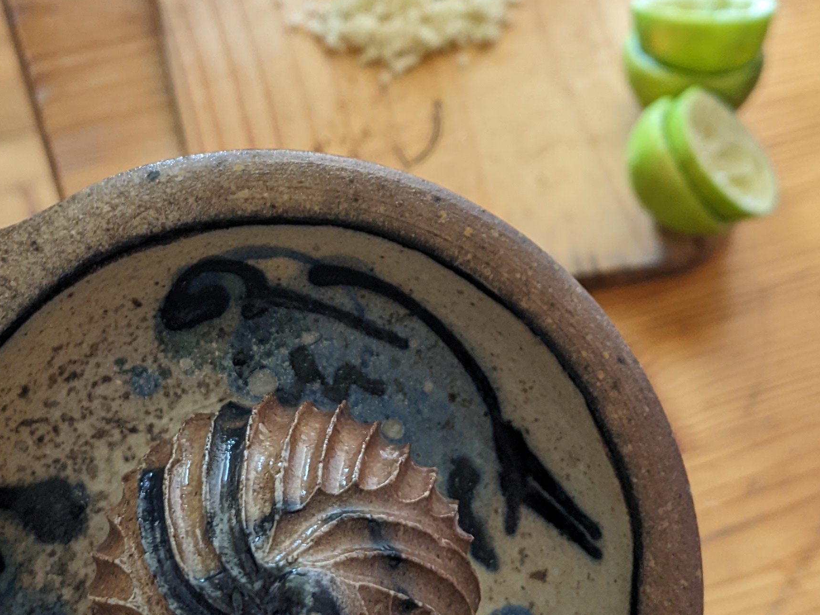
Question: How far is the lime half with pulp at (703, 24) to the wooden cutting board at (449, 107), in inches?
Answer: Around 3.9 in.

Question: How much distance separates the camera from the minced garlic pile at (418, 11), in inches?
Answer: Around 25.3 in.

